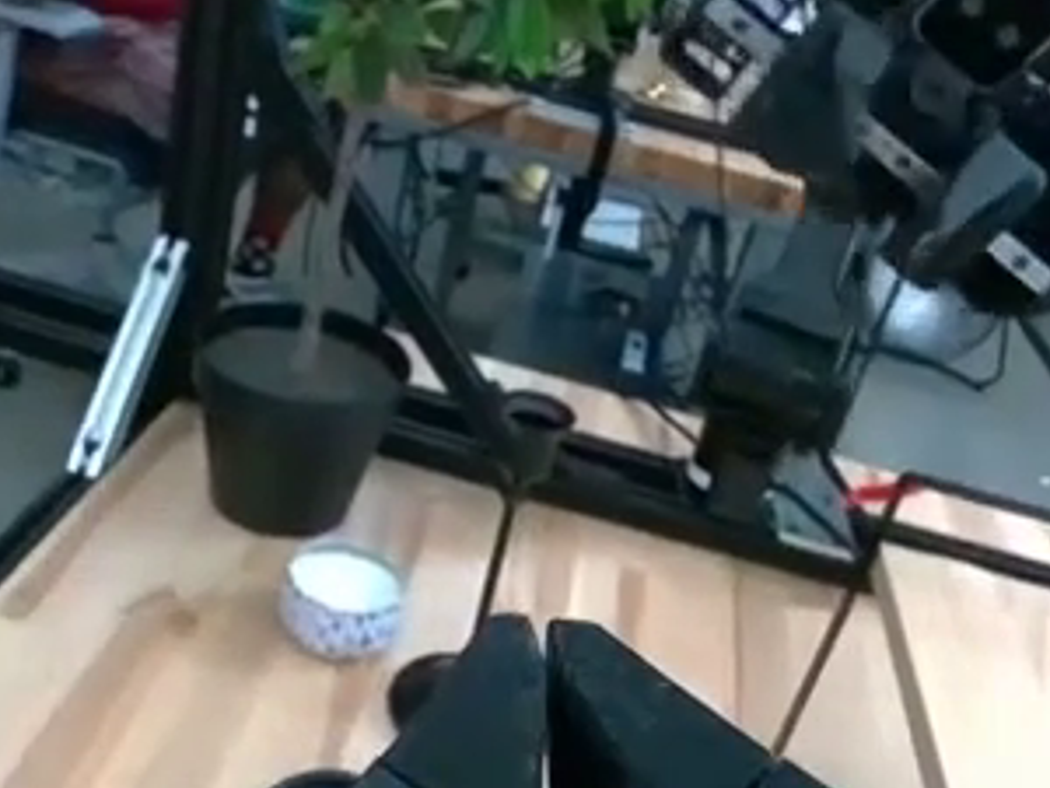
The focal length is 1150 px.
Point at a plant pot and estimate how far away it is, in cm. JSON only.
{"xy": [295, 422], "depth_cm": 58.8}
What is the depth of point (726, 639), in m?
0.648
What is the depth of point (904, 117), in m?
0.429
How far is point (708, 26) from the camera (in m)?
0.420
